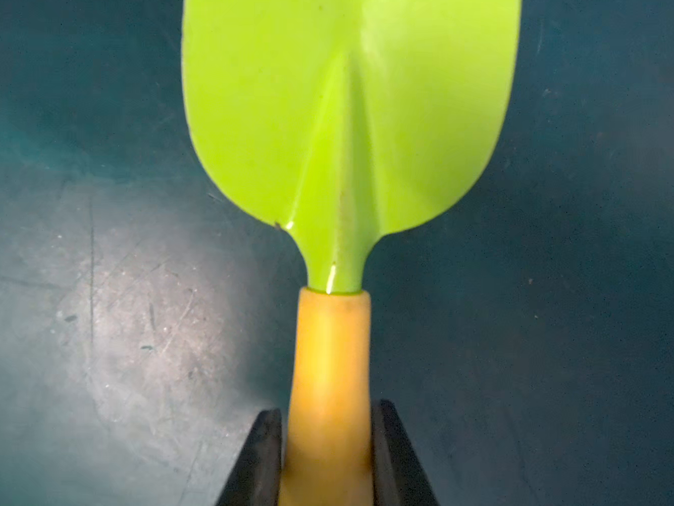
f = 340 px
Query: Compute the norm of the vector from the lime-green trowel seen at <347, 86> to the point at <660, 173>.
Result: Approximately 17.4 cm
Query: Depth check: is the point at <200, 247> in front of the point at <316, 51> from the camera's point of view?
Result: No
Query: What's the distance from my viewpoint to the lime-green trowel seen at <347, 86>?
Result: Approximately 8.0 cm
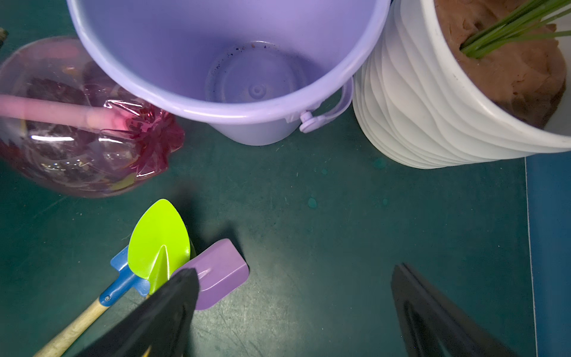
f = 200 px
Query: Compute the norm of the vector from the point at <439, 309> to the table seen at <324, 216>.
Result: Approximately 22.0 cm
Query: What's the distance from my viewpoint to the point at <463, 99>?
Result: Approximately 13.8 cm
